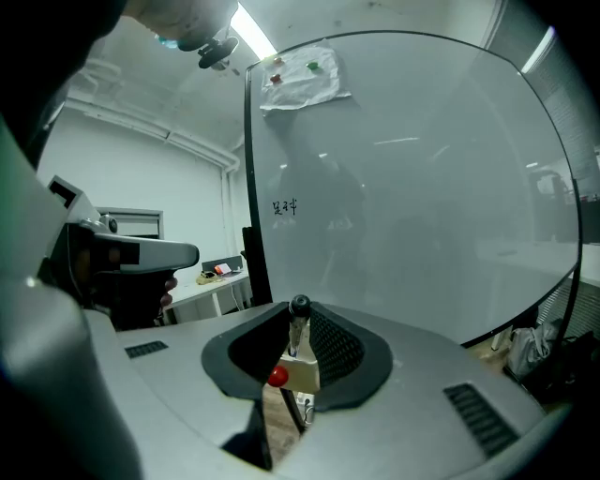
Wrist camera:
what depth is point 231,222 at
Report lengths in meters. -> 2.55 m
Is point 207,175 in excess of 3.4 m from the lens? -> no
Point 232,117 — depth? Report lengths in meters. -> 2.06 m
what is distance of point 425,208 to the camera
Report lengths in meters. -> 0.18 m
